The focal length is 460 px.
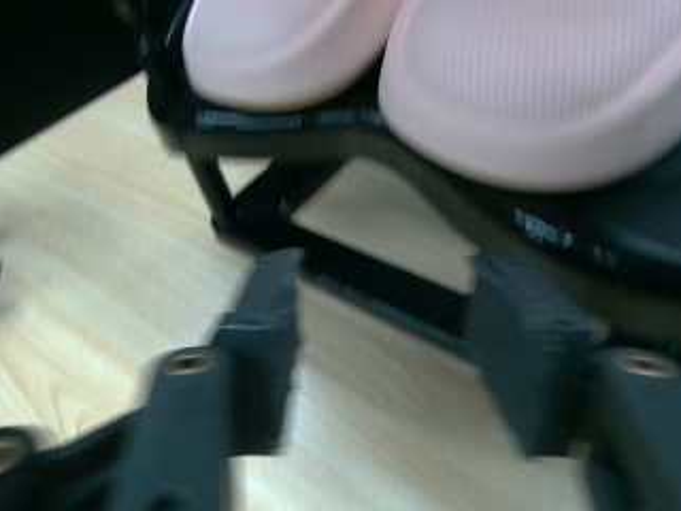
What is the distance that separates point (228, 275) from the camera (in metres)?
0.280

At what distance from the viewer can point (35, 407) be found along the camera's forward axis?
0.786 feet

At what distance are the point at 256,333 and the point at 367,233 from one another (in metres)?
0.210

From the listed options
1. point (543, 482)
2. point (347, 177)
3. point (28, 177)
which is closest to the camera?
point (543, 482)

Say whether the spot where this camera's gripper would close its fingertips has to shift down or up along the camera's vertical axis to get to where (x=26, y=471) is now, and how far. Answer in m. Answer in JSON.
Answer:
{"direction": "down", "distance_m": 0.019}

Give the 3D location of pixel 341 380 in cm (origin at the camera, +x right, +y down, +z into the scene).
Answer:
(0.1, 5.9, 21.8)

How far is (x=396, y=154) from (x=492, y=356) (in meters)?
0.091

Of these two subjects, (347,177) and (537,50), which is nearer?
(537,50)

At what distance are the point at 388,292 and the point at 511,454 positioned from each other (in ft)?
0.298

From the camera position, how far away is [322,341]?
0.235 metres

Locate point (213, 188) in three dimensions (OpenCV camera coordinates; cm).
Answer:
(-7.4, -3.9, 27.2)

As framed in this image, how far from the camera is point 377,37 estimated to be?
0.533ft

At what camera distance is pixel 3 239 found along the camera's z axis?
34.6 centimetres

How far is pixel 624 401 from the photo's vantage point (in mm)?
61

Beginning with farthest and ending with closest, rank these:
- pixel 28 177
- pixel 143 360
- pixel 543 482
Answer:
pixel 28 177, pixel 143 360, pixel 543 482

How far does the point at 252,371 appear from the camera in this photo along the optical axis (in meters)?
0.076

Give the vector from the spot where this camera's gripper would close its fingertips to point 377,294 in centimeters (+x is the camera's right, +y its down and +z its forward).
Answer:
(0.9, 1.4, 12.3)

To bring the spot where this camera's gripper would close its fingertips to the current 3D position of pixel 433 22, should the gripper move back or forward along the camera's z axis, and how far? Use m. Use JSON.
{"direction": "forward", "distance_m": 0.031}

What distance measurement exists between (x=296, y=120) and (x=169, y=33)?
0.098 metres

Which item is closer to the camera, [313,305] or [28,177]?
[313,305]

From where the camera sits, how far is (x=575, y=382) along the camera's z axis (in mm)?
73

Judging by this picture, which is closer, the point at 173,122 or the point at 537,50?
the point at 537,50

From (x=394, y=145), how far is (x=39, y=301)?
0.258 m

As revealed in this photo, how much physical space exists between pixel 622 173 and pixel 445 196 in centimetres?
5.0

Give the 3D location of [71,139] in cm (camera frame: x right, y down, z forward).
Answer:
(-25.2, -10.9, 43.5)

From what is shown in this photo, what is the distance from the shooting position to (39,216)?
1.178 feet

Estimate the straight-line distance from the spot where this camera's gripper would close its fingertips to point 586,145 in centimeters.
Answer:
6.5
